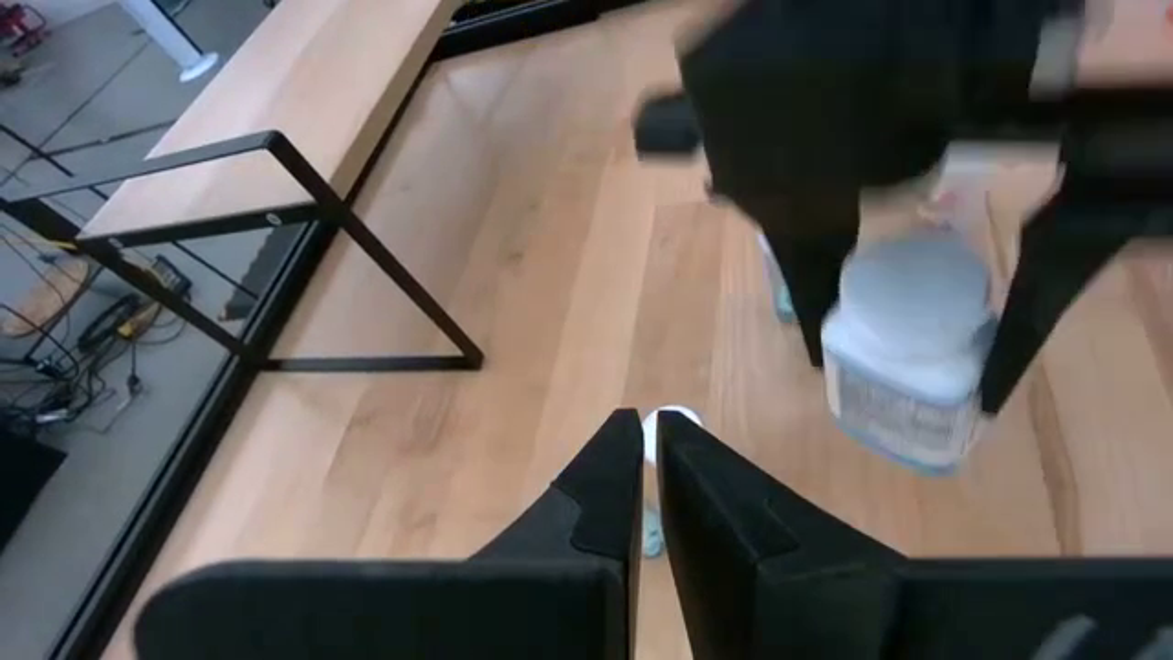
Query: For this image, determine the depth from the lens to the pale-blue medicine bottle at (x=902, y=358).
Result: The camera is 17.0cm from the pale-blue medicine bottle at (x=902, y=358).
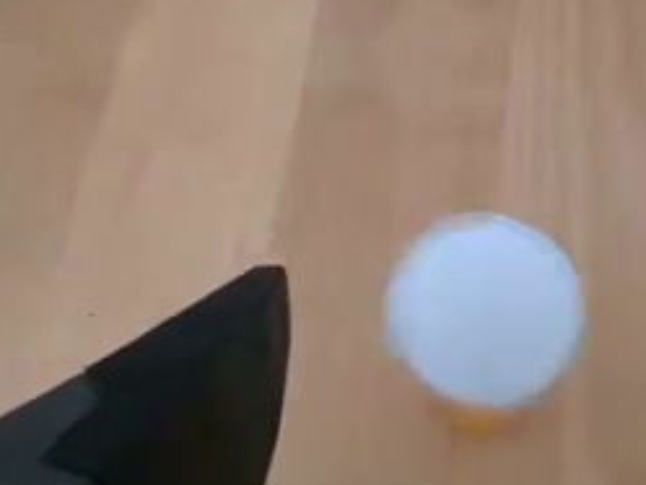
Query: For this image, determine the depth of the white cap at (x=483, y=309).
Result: The camera is 11.1cm from the white cap at (x=483, y=309).
